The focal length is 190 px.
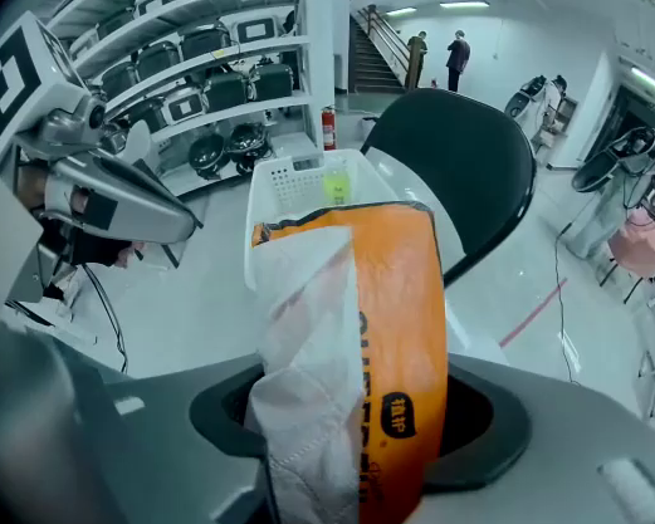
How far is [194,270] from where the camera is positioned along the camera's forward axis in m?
1.074

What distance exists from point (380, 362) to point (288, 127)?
7.123 feet

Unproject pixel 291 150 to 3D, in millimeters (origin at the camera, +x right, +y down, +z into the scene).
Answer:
(-334, -956, 1499)

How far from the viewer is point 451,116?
24.5cm

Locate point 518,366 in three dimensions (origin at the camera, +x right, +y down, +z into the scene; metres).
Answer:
(0.860, 0.500, 0.552)

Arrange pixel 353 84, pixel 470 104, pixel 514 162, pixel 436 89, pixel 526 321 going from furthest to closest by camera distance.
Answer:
pixel 353 84, pixel 526 321, pixel 436 89, pixel 470 104, pixel 514 162

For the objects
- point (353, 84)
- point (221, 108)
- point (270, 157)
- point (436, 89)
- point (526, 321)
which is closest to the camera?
point (436, 89)

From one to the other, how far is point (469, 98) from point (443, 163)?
0.443 ft

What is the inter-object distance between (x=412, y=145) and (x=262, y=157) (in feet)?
4.562

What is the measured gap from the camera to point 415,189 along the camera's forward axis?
35.5 cm

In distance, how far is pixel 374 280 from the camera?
0.072m

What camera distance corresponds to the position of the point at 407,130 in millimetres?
343

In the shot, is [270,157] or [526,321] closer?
[526,321]

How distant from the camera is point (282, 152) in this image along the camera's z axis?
1477mm

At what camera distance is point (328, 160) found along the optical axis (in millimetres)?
440

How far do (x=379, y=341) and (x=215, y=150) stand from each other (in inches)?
71.60

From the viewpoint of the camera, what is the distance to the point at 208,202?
1.477 m

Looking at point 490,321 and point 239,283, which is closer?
point 490,321

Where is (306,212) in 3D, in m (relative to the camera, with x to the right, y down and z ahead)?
(-0.064, -0.142, 0.545)

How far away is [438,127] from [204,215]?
1.625 meters

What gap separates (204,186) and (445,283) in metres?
2.120

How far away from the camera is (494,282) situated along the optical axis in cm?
82.0

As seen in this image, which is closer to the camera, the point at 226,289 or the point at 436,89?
the point at 436,89
